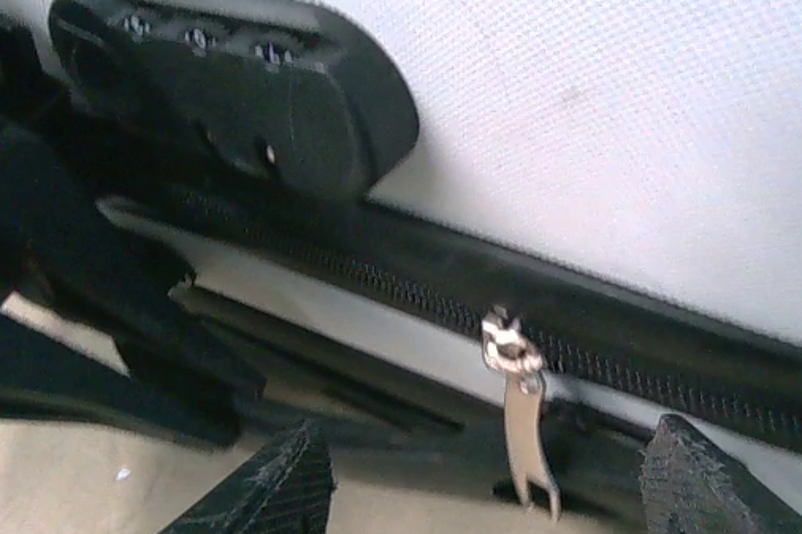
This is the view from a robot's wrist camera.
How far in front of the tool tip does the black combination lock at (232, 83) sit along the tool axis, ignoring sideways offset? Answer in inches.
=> 1.2 in.
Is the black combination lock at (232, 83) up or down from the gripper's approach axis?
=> Up.
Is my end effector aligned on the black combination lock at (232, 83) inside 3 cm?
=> No.
